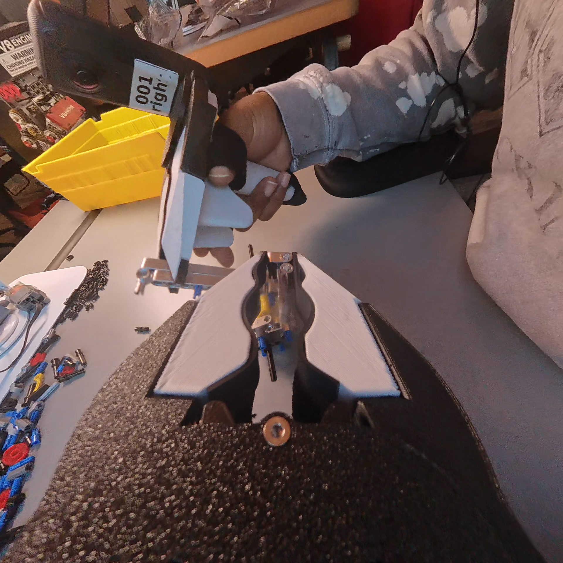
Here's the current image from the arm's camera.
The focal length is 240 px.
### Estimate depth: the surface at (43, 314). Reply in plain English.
It's roughly 12.5 inches from the lens.

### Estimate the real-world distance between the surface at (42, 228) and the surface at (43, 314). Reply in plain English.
Roughly 11.6 inches in a straight line.

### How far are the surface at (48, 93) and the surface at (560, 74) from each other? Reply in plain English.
Straight line: 29.6 inches.

